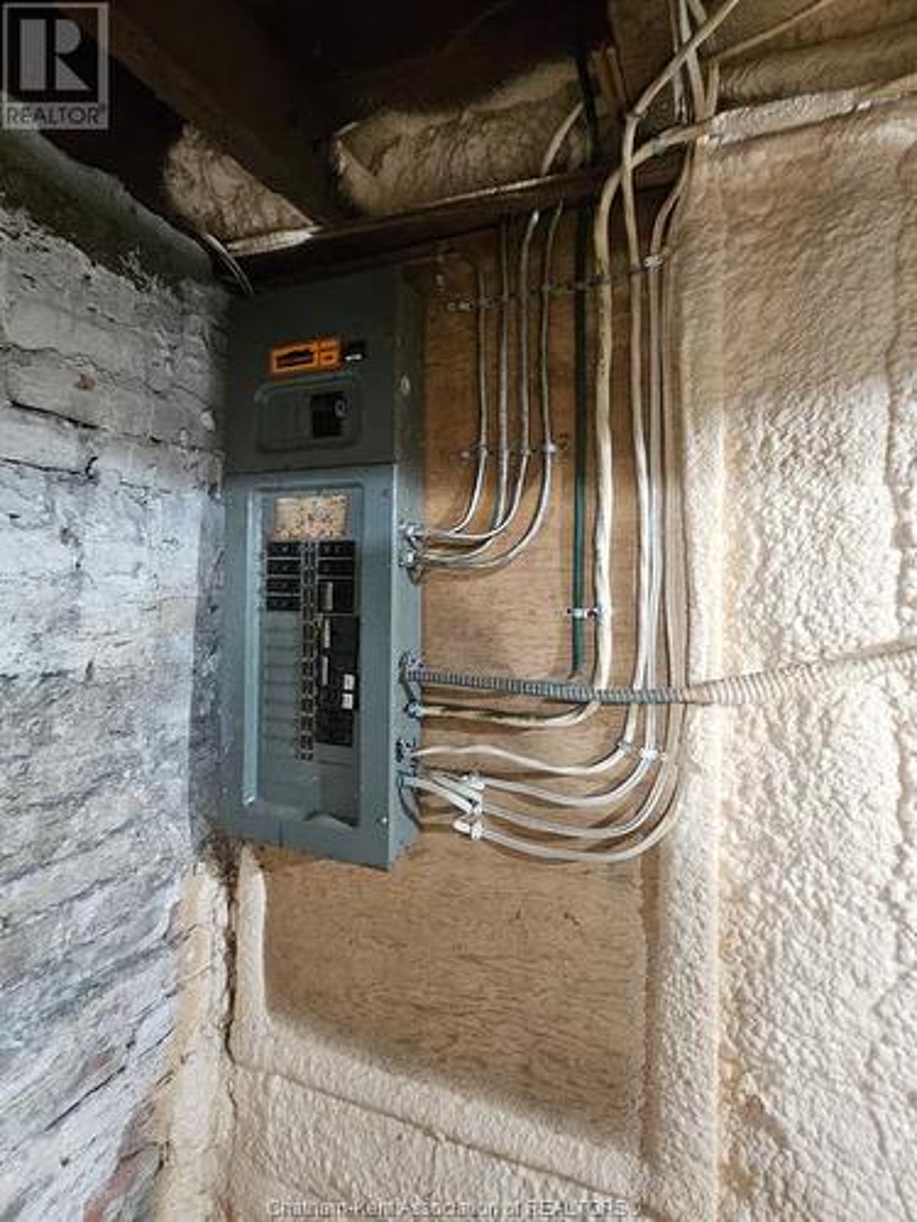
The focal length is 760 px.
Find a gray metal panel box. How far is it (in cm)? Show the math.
Pixel: (319, 563)
Opposite edges: (314, 851), (333, 279)
Size in pixels = sqrt((333 - 314)^2 + (851 - 279)^2) = 572 px
Real size: about 91.0 cm
Depth = focal length * real size / size in pixels = 760 * 91.0 / 572 = 120.9 cm
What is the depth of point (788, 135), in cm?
104.0
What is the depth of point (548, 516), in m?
1.182
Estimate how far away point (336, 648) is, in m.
1.193
